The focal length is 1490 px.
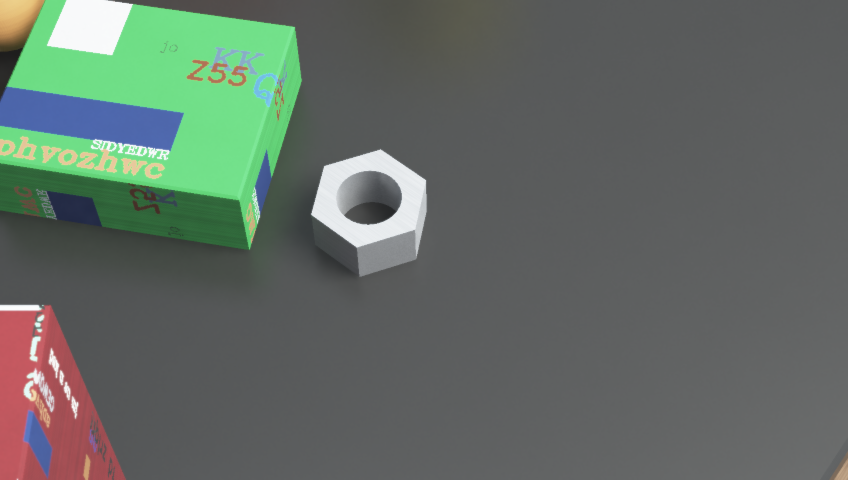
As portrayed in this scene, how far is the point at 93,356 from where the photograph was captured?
444 millimetres

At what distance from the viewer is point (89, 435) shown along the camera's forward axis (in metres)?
0.333

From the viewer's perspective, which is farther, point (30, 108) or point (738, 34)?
point (738, 34)

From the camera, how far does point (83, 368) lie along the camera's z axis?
0.442 m

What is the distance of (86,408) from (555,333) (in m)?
0.163

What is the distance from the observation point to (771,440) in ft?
1.399

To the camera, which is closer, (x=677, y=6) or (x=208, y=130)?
(x=208, y=130)

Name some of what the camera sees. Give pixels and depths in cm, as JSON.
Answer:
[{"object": "nut", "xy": [364, 187], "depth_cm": 46.7}]

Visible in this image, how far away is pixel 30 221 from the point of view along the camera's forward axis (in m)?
0.471

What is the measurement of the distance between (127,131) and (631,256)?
0.525ft

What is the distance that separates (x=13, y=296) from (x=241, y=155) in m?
0.083

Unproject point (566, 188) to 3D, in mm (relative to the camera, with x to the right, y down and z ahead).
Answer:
(46, -16, 476)

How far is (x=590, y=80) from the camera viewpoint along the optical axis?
0.500 metres

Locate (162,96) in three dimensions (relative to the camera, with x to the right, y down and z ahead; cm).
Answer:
(-8.1, -4.5, 46.2)

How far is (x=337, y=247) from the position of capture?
17.88 inches

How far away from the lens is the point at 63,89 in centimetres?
46.4

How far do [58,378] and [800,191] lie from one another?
261 mm

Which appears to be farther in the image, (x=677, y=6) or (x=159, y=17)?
(x=677, y=6)
